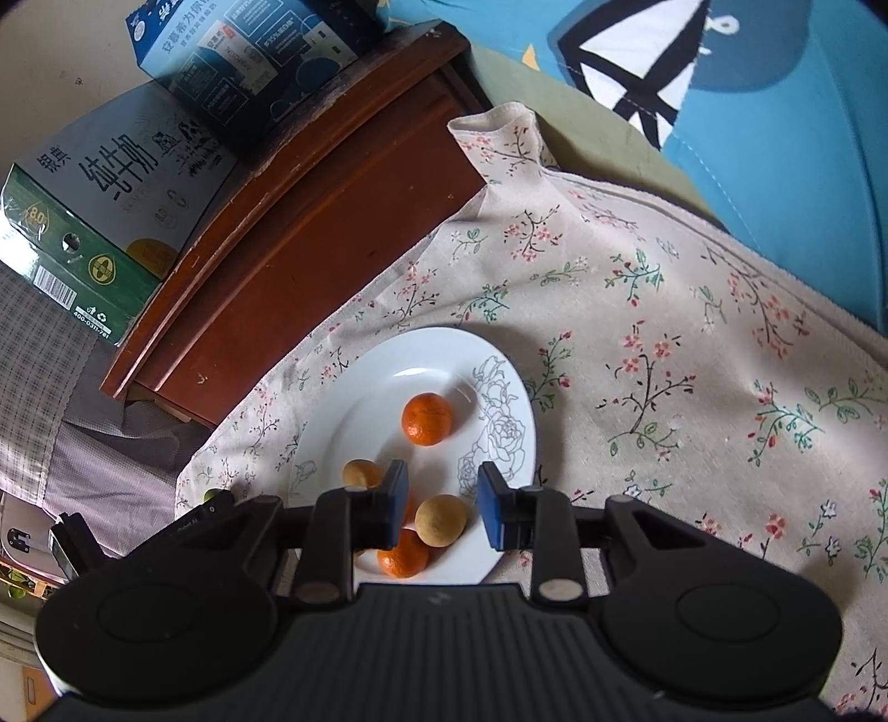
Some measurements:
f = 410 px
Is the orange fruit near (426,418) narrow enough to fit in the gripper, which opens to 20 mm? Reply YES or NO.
NO

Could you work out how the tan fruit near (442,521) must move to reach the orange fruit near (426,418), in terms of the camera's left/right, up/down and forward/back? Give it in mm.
9 mm left, then 51 mm up, then 37 mm forward

